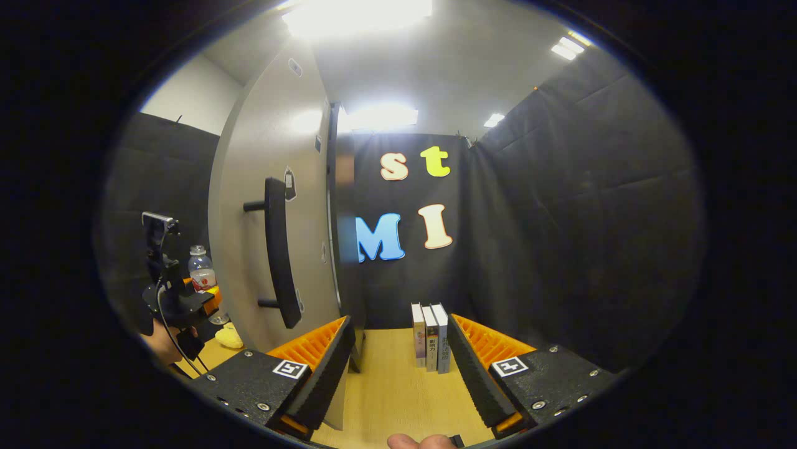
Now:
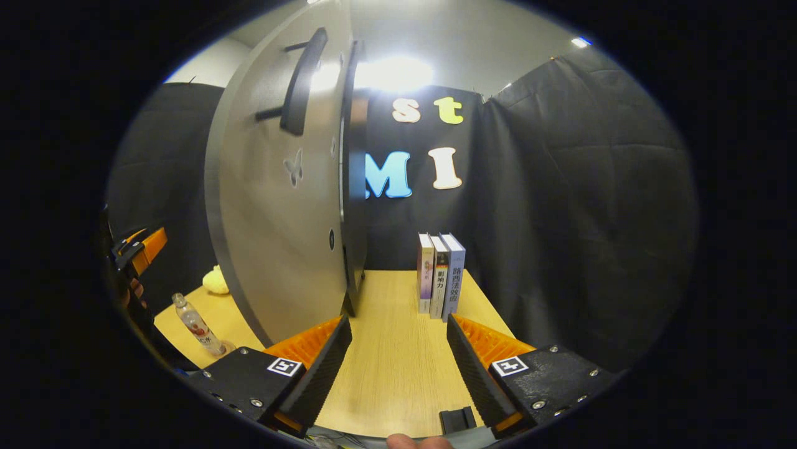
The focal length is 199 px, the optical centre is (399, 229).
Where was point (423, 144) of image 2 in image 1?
[412, 202]
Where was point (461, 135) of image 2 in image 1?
[449, 187]
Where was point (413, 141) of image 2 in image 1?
[403, 200]
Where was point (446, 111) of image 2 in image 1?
[433, 162]
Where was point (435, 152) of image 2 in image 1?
[425, 210]
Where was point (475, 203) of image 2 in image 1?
[467, 259]
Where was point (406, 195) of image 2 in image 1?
[399, 257]
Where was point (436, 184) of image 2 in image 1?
[427, 244]
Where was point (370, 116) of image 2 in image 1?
[357, 177]
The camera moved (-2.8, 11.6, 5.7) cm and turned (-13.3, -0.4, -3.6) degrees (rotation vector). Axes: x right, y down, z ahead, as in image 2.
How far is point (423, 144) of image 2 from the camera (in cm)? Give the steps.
Same point in image 1: (412, 202)
Lens distortion: too large to triangulate
Estimated depth: about 104.4 cm
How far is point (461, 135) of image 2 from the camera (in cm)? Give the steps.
Same point in image 1: (449, 187)
Lens distortion: too large to triangulate
Estimated depth: about 107.3 cm
